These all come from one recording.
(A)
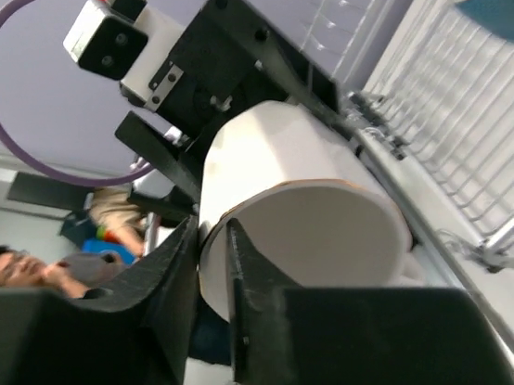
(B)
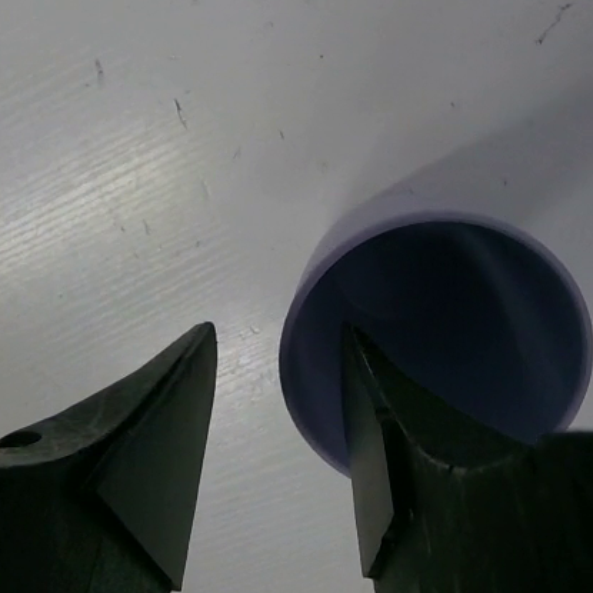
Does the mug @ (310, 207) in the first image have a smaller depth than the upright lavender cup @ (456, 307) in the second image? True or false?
True.

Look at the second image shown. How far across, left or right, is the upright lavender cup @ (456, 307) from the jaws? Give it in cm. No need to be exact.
Right by 7 cm.

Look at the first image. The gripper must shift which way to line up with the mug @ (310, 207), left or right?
Right.

